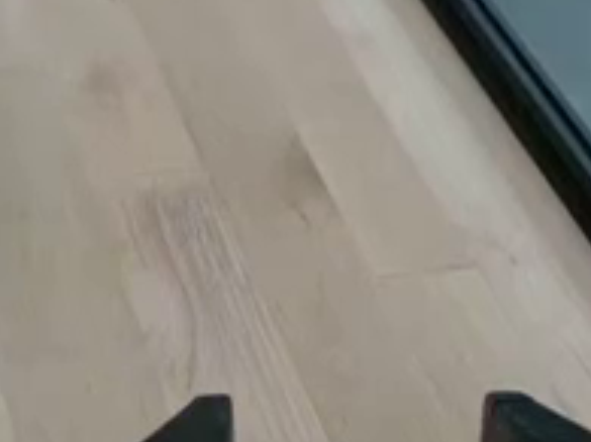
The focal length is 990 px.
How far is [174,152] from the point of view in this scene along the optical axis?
36.5 centimetres

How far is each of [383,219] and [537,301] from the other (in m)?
0.067

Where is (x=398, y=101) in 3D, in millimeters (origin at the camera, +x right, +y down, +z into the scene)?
(45, -52, 436)

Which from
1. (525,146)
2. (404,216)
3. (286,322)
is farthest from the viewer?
(525,146)

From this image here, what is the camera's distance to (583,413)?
34.4cm

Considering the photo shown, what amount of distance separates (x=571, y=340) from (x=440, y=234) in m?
0.063

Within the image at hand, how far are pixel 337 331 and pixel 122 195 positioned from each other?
0.089m

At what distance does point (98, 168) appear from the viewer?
346 mm

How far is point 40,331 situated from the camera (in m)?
0.292

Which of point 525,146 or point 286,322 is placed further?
point 525,146

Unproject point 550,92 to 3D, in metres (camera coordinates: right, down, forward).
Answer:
(0.114, -0.057, 0.446)

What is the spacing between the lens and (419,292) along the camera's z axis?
0.358 metres

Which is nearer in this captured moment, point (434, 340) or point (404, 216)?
point (434, 340)

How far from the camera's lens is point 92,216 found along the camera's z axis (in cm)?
33.0

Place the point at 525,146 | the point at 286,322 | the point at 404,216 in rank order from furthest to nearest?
the point at 525,146 → the point at 404,216 → the point at 286,322

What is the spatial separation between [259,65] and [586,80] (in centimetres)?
196.9

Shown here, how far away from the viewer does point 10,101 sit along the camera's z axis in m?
0.354

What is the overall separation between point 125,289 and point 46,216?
0.038m

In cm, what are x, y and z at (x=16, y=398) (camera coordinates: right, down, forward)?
(-8.0, 5.1, 27.4)

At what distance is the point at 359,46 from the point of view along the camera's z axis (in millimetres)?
454

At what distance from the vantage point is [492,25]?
47.2 cm

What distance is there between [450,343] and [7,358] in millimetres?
153

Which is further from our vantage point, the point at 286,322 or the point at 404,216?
the point at 404,216
